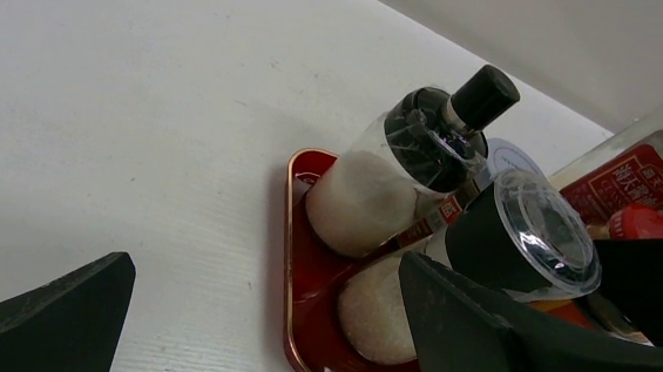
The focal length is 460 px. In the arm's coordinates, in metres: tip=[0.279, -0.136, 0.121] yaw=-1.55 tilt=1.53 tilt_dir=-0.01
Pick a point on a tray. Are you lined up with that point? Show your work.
Tray: pixel (319, 352)
Where the gripper would land if lowered vertically: (164, 360)
Gap right in the picture ≈ 0.089 m
Gap up in the picture ≈ 0.017 m
Picture right, in the arm's axes = (cos(yaw), sin(yaw)) = (cos(-1.55), sin(-1.55)) = (0.021, -1.000)
Picture up, in the arm's axes = (-sin(yaw), cos(yaw)) = (1.000, 0.021)
Move = gap right × picture right + gap up × picture up = 0.089 × (0.021, -1.000) + 0.017 × (1.000, 0.021) = (0.019, -0.089) m
New position = tip + move = (0.279, -0.136) + (0.019, -0.089) = (0.298, -0.225) m
Length of the move = √(0.019² + (-0.089)²) = 0.091 m
Lined up (within 0.02 m)? 0.091 ≥ 0.02, so no
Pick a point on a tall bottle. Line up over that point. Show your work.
Tall bottle: pixel (424, 147)
Where the gripper would land if lowered vertically: (164, 360)
Gap right in the picture ≈ 0.089 m
Gap up in the picture ≈ 0.090 m
Picture right, in the arm's axes = (cos(yaw), sin(yaw)) = (cos(-1.55), sin(-1.55)) = (0.021, -1.000)
Picture up, in the arm's axes = (-sin(yaw), cos(yaw)) = (1.000, 0.021)
Move = gap right × picture right + gap up × picture up = 0.089 × (0.021, -1.000) + 0.090 × (1.000, 0.021) = (0.092, -0.087) m
New position = tip + move = (0.279, -0.136) + (0.092, -0.087) = (0.371, -0.223) m
Length of the move = √(0.092² + (-0.087)²) = 0.127 m
Lined up before the move (within 0.02 m)? 0.127 ≥ 0.02, so no
